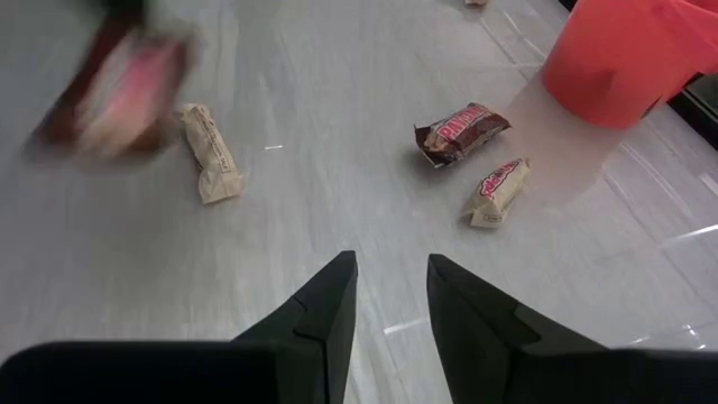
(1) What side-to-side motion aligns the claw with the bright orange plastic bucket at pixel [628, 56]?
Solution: Right 20.6 centimetres
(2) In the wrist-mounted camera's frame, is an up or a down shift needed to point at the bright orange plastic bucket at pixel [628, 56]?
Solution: Up
